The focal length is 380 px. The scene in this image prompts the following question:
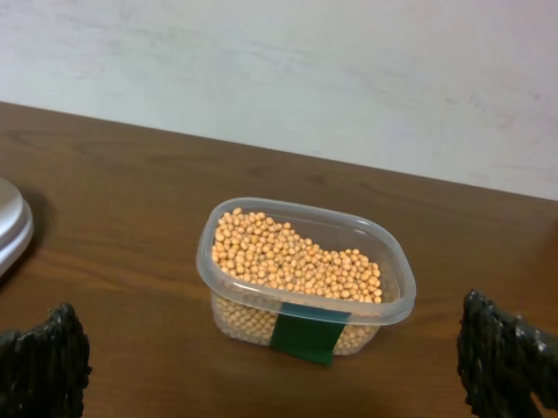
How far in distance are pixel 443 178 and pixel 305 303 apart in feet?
1.634

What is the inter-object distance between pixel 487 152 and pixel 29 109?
73.1cm

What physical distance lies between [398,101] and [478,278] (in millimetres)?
289

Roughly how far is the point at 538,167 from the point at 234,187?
0.515 meters

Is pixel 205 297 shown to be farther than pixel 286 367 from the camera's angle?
Yes

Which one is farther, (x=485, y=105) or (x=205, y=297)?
(x=485, y=105)

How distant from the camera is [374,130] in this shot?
1.983 ft

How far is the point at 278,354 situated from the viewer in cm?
28.7

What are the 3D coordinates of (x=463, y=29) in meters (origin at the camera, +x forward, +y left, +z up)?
(0.531, -0.256, 0.251)

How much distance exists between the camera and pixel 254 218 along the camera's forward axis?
1.022 feet

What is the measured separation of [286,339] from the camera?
0.276 metres

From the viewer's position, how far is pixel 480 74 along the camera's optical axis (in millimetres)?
563

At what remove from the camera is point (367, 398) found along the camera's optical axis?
0.271 metres

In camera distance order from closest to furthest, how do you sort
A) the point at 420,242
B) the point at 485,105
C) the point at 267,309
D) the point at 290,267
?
the point at 267,309 → the point at 290,267 → the point at 420,242 → the point at 485,105

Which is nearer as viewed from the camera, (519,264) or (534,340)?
(534,340)

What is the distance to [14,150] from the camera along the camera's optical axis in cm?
45.6

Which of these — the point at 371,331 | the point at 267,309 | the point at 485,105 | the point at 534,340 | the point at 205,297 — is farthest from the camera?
the point at 485,105

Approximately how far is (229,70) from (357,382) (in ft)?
1.474

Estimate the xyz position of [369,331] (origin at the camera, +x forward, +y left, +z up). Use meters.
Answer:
(0.268, -0.063, -0.086)

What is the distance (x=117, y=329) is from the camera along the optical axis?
276mm

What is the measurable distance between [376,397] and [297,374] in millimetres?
59

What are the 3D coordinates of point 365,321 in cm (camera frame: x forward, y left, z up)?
(24.4, -5.5, -7.2)

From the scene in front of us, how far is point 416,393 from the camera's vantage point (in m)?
0.283
